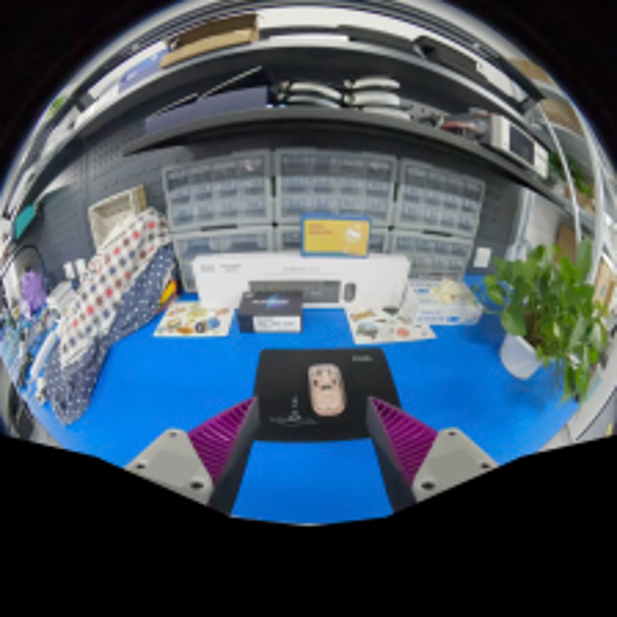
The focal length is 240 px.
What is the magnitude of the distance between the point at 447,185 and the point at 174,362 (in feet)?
2.587

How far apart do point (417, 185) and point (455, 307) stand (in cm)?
32.2

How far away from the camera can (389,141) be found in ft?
1.841

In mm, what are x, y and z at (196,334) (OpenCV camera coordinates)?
(-269, 65, 534)

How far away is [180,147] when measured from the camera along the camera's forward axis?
54.7 cm

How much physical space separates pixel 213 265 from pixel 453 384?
23.77 inches

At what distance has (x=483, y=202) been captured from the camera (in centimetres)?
64.4

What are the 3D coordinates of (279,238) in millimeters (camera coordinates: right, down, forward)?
(-73, -173, 581)

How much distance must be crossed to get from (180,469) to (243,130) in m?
0.707

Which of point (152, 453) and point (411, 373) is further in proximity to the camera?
point (411, 373)

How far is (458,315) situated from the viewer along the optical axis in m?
0.553

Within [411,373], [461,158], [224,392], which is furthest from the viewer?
[461,158]

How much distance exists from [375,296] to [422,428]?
528mm

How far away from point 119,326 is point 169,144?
0.483 metres

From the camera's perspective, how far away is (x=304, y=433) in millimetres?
348

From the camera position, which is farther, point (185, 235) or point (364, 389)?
point (185, 235)

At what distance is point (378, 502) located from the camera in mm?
244

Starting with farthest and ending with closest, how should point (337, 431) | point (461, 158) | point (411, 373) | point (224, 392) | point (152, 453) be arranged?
point (461, 158) → point (411, 373) → point (224, 392) → point (337, 431) → point (152, 453)

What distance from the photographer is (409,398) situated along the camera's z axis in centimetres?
40.0

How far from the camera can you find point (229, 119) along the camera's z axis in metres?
0.299

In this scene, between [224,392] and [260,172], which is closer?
[224,392]

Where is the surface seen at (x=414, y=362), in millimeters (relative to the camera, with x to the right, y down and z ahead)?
(226, 117, 473)

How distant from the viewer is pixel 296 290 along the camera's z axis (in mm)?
590
